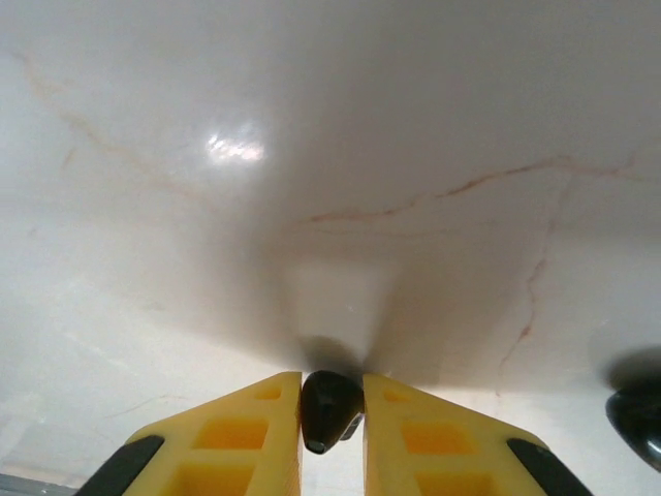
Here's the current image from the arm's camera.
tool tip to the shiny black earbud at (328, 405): 0.01 m
